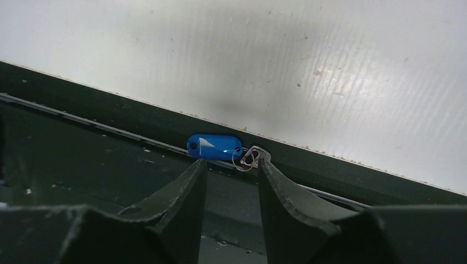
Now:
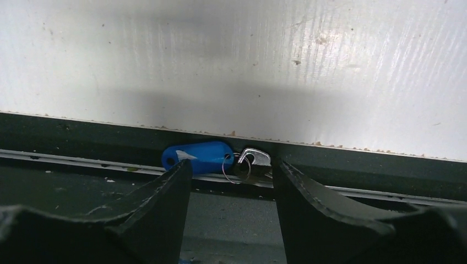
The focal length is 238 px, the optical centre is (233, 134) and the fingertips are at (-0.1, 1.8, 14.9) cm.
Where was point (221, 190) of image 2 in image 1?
[228, 173]
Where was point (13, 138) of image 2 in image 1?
[82, 108]
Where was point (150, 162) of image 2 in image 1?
[177, 144]
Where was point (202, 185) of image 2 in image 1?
[214, 167]
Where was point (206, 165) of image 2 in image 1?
[220, 153]
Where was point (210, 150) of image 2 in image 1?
[225, 142]
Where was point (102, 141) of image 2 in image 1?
[146, 121]
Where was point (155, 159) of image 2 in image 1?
[182, 142]
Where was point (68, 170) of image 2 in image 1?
[117, 136]
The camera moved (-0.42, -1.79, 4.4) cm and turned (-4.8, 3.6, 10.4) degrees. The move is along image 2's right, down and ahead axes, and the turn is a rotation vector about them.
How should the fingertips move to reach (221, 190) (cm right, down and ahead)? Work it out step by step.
In image 1: (228, 173)
Lens distortion: small
Without the rotation = (228, 173) rotated by (4.8, -3.6, -10.4) degrees = (218, 155)
Disparity in y = 155 − 190 = -35 px
Pixels from centre = 155 − 134 = 21 px
Depth = (focal length × move down − pixels from centre × move ahead) ÷ disparity = (238 × (-1.79) − 21 × 4.4) ÷ (-35) = (-426.02 − 92.4) ÷ (-35) = -518.42 ÷ (-35) = 14.8 cm
Right of the camera = (x − centre x) × depth ÷ focal length = (221 − 233) × 14.8 ÷ 238 = -0.7 cm
Down from the camera = (y − centre y) × depth ÷ focal length = (190 − 134) × 14.8 ÷ 238 = 3.5 cm
Offset = (right, down, depth) − fingertips = (-0.7, 3.5, 14.8) − (-0.1, 1.8, 14.9) = (-0.6, 1.7, -0.1) cm
Between the fingers? yes
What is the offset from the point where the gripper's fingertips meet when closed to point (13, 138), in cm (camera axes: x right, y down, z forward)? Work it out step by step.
In image 1: (82, 108)
Lens distortion: small
Without the rotation = (82, 108) rotated by (4.8, -3.6, -10.4) degrees = (55, 117)
Disparity in x = 55 − 13 = 42 px
Pixels from centre = 55 − 233 = -178 px
Depth = (focal length × move right − pixels from centre × move ahead) ÷ disparity = (238 × (-0.42) − (-178) × 4.4) ÷ 42 = (-99.96 − (-783.2)) ÷ 42 = 683.24 ÷ 42 = 16.3 cm
Right of the camera ≈ -15.3 cm
Down from the camera ≈ 0.3 cm
Offset = (right, down, depth) − fingertips = (-15.3, 0.3, 16.3) − (-0.1, 1.8, 14.9) = (-15.2, -1.5, 1.4) cm
Between the fingers? no
